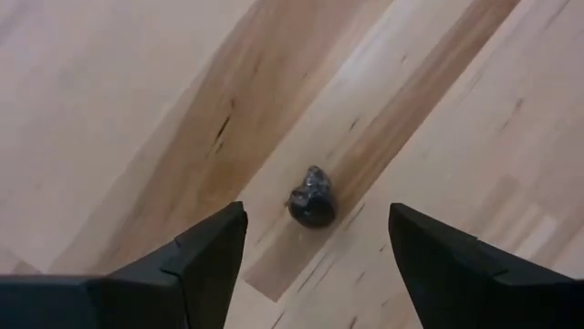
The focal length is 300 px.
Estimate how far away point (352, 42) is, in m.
0.126
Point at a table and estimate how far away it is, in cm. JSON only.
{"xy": [109, 110], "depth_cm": 12.0}
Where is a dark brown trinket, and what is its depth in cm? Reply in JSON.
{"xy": [312, 197], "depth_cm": 12.3}
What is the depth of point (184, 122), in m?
0.123
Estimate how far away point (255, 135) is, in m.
0.126
